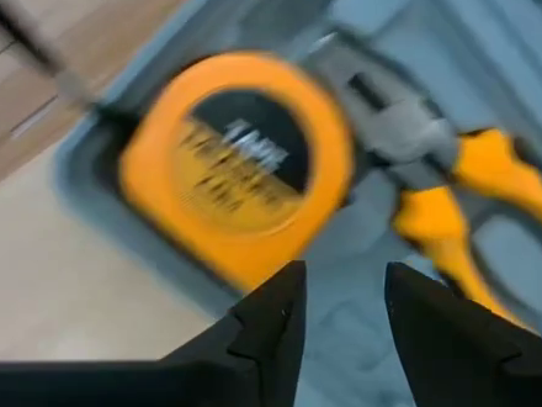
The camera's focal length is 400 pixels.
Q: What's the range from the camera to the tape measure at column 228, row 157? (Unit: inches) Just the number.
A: 4
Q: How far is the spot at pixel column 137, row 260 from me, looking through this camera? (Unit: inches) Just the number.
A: 6
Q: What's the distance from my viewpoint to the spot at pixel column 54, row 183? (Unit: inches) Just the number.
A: 6
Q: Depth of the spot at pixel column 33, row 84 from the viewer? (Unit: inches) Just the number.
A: 5
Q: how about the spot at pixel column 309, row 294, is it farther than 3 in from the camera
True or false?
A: true
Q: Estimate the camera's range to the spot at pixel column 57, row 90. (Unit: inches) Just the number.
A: 5
